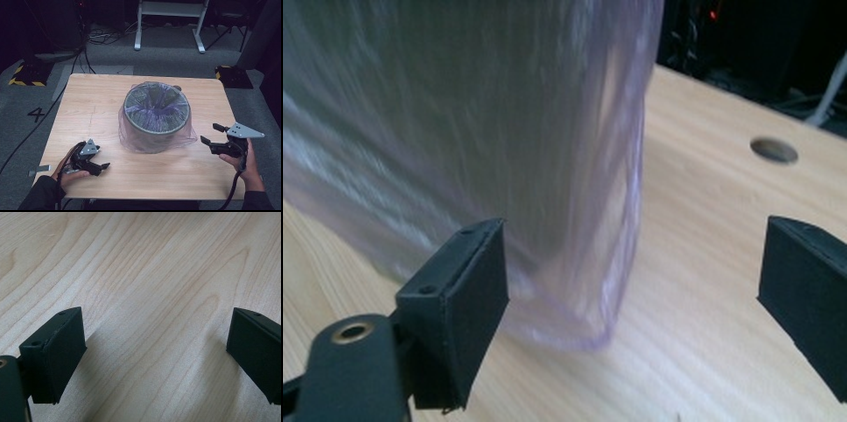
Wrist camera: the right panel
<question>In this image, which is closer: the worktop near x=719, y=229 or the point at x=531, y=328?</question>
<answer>the point at x=531, y=328</answer>
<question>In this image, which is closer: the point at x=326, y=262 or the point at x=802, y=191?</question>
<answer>the point at x=326, y=262</answer>
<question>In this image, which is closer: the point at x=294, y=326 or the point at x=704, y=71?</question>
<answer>the point at x=294, y=326</answer>
